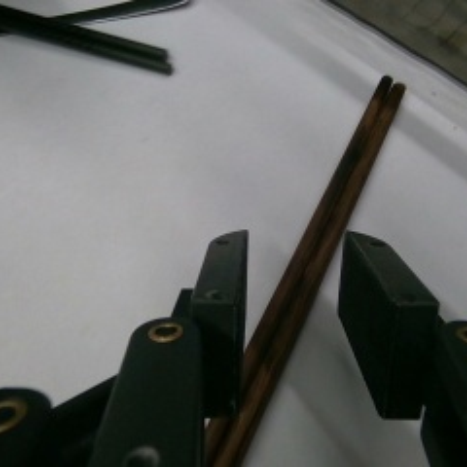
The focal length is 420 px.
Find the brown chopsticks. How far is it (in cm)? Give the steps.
Pixel: (325, 255)
Opposite edges: (288, 266), (321, 281)
Size in pixels = √((321 - 288)² + (281 - 266)²) = 36 px
Actual size ≈ 1.0 cm
Depth = focal length × actual size / size in pixels = 420 × 1.0 / 36 = 11.7 cm
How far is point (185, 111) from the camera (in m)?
0.158
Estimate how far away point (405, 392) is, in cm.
6.8
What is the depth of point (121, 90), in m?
0.166
